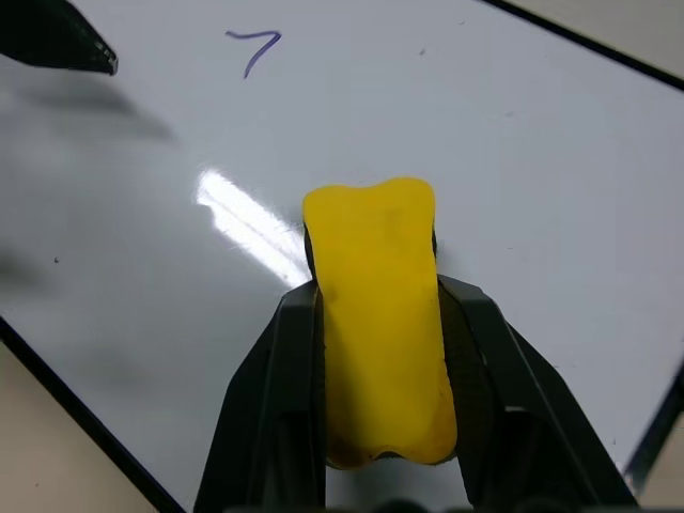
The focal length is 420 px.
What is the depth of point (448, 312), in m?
0.09
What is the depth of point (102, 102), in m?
0.16
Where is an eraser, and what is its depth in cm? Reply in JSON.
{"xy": [378, 311], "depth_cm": 9.3}
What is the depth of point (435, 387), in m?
0.09
